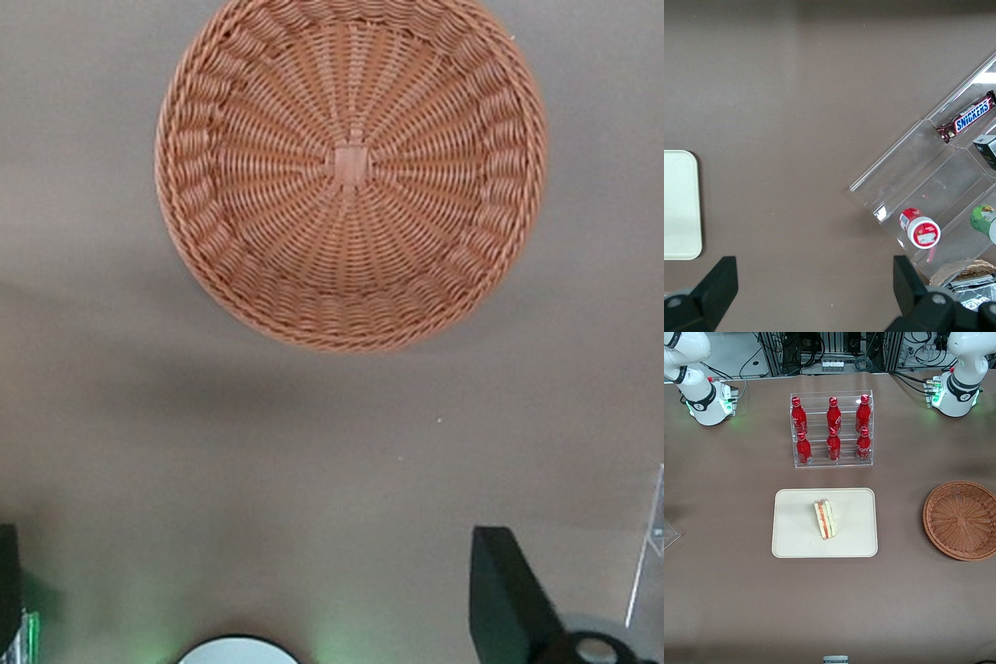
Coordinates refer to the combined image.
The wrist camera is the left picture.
### Along the viewing direction, how far away is point column 573, row 129?
61.6 centimetres

### Along the viewing direction, how far away is the basket at column 353, row 153?
61.0 centimetres

### Along the viewing direction, how far away is point column 179, row 631?
77.2 centimetres

### Along the viewing direction, how far away is point column 181, row 430?
70.4 centimetres

### Along the viewing direction, how far away is point column 57, row 357?
68.3 centimetres

### Along the viewing direction, how far away is point column 297, row 35?
58.1 centimetres

